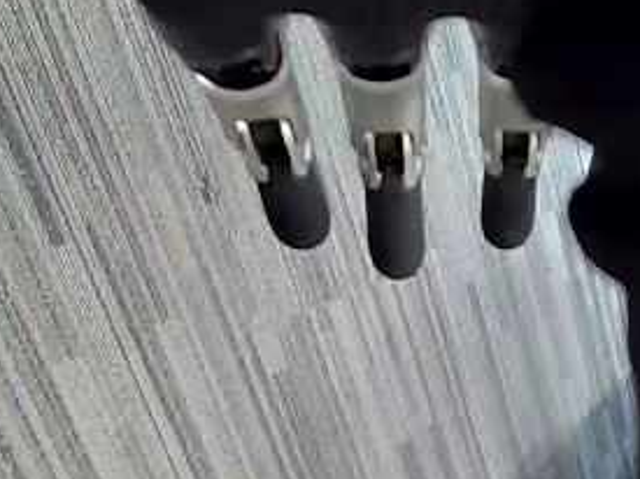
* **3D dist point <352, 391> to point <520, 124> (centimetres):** 84.3
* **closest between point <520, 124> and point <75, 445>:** point <520, 124>
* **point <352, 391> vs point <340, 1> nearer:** point <340, 1>
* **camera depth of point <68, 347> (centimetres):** 70.1
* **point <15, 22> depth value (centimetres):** 73.3
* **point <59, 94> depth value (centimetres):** 74.8
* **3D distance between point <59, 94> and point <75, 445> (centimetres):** 32.4
